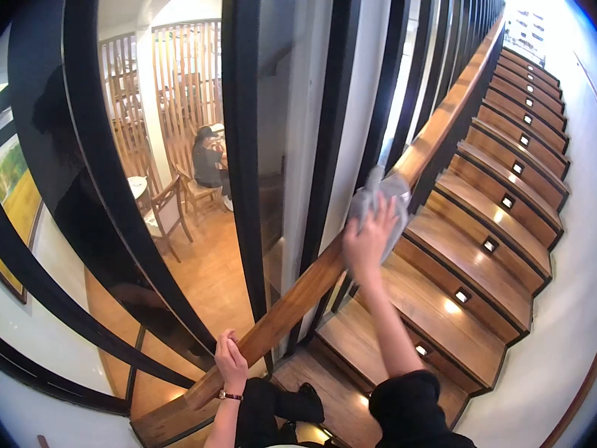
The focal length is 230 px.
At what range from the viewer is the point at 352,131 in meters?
0.46

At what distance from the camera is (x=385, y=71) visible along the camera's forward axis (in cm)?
33.5

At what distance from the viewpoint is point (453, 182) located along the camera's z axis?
3.978 feet

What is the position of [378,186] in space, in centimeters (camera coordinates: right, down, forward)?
(17.1, -8.0, 46.6)

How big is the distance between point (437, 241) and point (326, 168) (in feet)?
3.37

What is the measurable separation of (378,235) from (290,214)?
0.596 ft

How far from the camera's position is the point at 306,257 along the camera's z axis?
535 millimetres

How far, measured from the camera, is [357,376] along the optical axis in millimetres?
1007

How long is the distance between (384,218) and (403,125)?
275mm

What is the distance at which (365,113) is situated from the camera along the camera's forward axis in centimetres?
42.1

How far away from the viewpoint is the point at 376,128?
0.41 metres

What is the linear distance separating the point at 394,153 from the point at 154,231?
8.377 ft

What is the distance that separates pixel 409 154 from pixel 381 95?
0.19m

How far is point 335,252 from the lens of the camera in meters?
0.46

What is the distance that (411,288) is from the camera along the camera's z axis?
1112 mm

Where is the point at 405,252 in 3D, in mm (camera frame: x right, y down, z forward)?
(586, 153, 1152)

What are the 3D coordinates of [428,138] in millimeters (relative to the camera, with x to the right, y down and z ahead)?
(336, -223, 498)

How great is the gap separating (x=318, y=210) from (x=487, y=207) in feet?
4.45
